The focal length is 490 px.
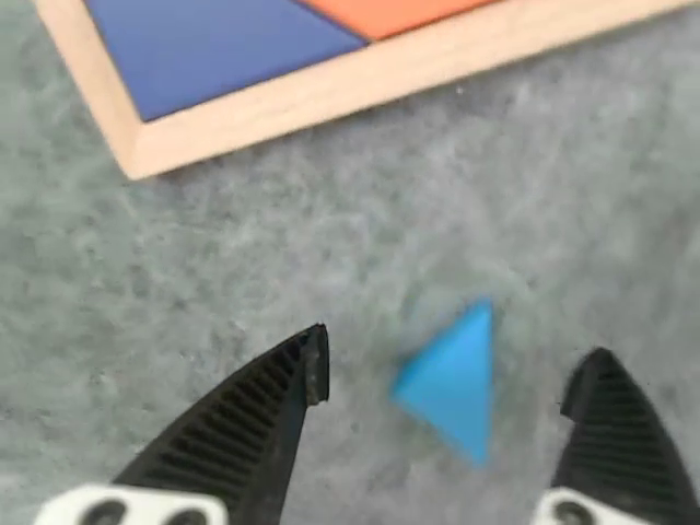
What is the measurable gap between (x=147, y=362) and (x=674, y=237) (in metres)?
0.141

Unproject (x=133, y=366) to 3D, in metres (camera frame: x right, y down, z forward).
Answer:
(-0.065, 0.030, 0.143)

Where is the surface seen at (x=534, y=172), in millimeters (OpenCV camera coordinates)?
(39, -20, 111)

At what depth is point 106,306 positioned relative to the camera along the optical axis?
0.439 ft

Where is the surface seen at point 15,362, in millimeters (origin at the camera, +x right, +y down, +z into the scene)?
(-101, 29, 144)

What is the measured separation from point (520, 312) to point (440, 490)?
2.70 inches

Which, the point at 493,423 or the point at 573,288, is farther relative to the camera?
the point at 493,423

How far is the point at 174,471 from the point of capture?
76 mm

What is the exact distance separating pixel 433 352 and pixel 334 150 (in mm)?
56

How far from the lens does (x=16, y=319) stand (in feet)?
0.452

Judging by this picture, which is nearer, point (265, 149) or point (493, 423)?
point (265, 149)

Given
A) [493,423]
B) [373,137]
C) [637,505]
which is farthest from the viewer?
[493,423]

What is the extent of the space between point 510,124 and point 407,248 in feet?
0.121

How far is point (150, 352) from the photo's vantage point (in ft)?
0.459

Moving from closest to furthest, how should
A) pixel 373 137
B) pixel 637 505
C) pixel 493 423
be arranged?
pixel 637 505 → pixel 373 137 → pixel 493 423

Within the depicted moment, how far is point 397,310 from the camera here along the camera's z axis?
129 millimetres

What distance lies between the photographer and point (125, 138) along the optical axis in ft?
0.344

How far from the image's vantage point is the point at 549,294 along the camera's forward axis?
0.409 feet

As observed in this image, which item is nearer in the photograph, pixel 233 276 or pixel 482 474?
pixel 233 276

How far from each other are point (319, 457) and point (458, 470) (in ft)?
0.142

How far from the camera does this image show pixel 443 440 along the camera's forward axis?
0.148 m

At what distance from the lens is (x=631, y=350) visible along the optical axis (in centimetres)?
13.0

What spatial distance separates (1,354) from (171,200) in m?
0.076
